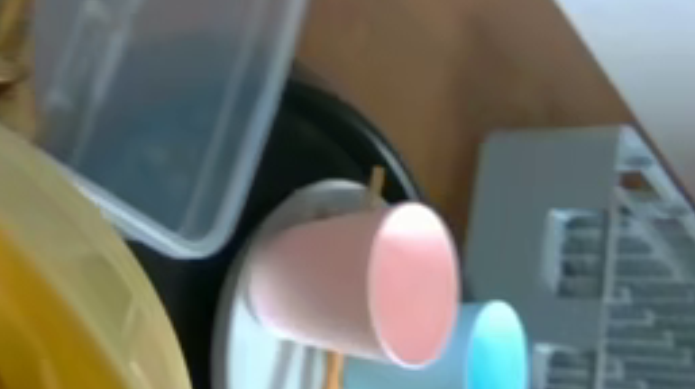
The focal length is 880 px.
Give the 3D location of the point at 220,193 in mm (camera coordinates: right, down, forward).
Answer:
(-44, 0, 299)

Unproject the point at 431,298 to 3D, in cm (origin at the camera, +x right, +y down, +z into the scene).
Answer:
(3.9, 5.1, 44.4)

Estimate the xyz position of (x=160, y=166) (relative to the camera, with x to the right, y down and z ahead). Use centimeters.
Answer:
(-6.9, -1.1, 31.8)

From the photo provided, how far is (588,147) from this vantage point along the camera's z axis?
25.68 inches

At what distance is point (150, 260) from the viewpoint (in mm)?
400

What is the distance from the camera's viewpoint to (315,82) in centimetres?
51.2

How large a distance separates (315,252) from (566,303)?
0.26m

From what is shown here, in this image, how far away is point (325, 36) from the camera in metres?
0.53

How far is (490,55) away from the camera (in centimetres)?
71.5

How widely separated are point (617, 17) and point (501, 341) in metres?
0.44

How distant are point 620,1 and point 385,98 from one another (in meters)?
0.34

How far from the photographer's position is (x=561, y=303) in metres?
0.61

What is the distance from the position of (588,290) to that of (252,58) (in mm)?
362

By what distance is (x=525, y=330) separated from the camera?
0.62 metres

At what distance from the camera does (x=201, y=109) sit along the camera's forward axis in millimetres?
325

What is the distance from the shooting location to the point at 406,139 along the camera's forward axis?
0.60 meters

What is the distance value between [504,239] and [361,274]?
0.905ft
